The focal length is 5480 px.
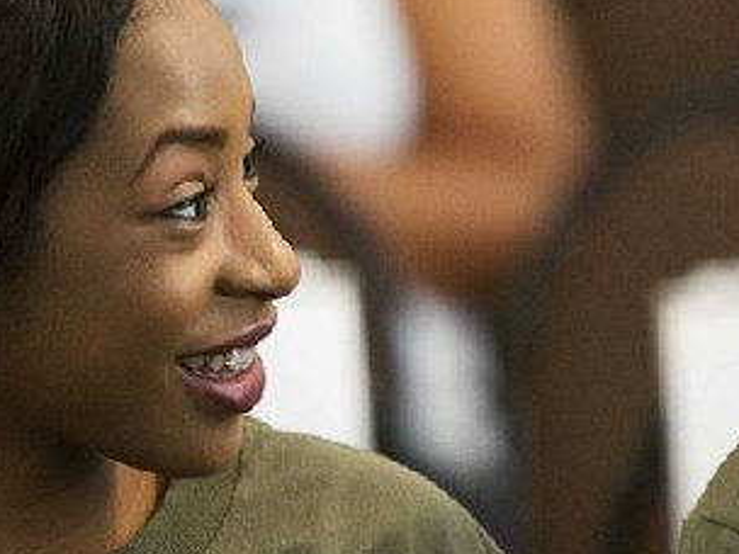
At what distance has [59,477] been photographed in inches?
122

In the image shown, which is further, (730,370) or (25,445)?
(730,370)

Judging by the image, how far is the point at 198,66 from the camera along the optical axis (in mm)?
3009

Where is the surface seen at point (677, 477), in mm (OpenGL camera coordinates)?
(343, -224, -6113)

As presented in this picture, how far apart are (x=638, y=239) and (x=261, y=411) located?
808 millimetres

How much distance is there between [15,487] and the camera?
3.08 metres

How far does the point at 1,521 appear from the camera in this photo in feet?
10.1

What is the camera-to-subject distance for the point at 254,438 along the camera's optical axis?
3317mm

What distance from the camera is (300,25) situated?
5.91 meters

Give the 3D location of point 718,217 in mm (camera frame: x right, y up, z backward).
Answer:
(399, 68, -6259)

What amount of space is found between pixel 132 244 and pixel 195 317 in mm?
53

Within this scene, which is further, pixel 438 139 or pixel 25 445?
pixel 438 139

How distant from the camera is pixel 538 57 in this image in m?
6.13

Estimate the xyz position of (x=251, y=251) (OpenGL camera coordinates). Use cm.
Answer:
(-6, 1, -300)

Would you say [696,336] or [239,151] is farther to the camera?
[696,336]

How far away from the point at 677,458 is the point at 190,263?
10.5ft

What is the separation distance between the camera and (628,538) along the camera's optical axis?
6072 mm

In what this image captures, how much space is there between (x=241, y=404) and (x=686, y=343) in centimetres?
319

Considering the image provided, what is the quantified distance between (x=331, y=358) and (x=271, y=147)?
24 centimetres

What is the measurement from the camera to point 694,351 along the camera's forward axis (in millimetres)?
6155

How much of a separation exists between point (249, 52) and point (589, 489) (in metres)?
0.64
